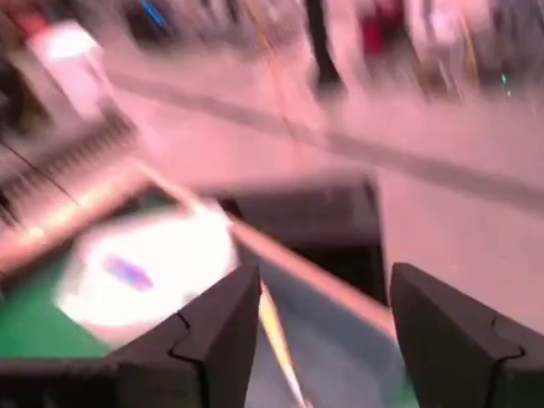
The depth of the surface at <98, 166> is 9 ft.
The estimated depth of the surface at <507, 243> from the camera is 5 ft.
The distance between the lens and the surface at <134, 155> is 9 ft.
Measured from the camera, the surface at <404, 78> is 10 ft away.
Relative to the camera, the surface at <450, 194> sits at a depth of 6 ft.
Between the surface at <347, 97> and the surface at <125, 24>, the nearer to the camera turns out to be the surface at <347, 97>.
